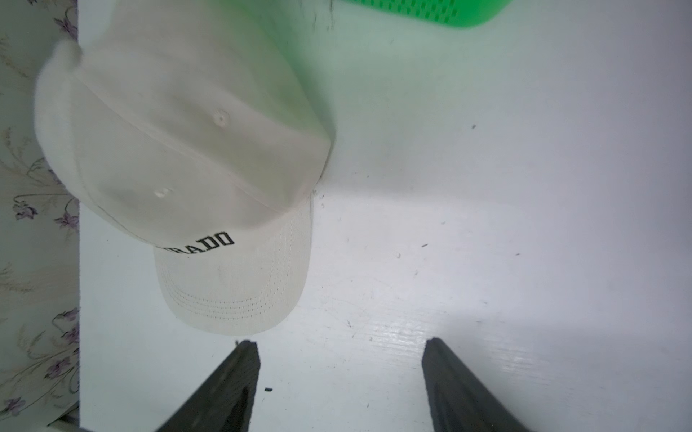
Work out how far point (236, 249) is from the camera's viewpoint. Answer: Point (236, 249) sits about 22.4 cm away.
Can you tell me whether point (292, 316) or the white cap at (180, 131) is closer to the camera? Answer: The white cap at (180, 131) is nearer.
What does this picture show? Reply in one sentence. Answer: A pale baseball cap with dark lettering lies on a white surface, with part of a bright green object with holes at the top edge and two dark gripper fingers at the bottom.
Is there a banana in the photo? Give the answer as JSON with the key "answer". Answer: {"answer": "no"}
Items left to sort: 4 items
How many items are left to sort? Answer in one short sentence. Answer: There are 4 items left to sort.
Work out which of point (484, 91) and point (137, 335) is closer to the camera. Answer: It's point (484, 91).
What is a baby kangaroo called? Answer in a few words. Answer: A joey
